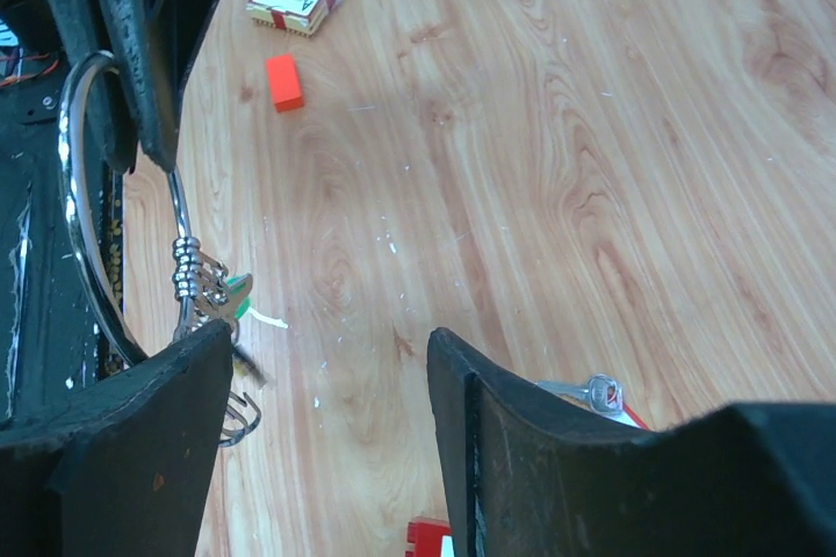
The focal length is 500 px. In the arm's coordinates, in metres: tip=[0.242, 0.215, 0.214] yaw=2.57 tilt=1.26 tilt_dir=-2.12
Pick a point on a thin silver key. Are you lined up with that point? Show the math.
Thin silver key: pixel (600, 393)
Where the gripper would land if lowered straight down: (359, 413)
Gap right in the image ≈ 0.155 m
Gap up in the image ≈ 0.010 m
Image right, in the arm's axes = (cos(yaw), sin(yaw)) = (cos(2.57), sin(2.57)) = (-0.841, 0.541)
Image up, in the arm's axes = (-sin(yaw), cos(yaw)) = (-0.541, -0.841)
Move = gap right × image right + gap up × image up = 0.155 × (-0.841, 0.541) + 0.010 × (-0.541, -0.841) = (-0.136, 0.075) m
New position = tip + move = (0.242, 0.215) + (-0.136, 0.075) = (0.106, 0.290) m
Length of the move = √((-0.136)² + 0.075²) = 0.155 m
Lined up (within 0.02 m)? 0.155 ≥ 0.02, so no
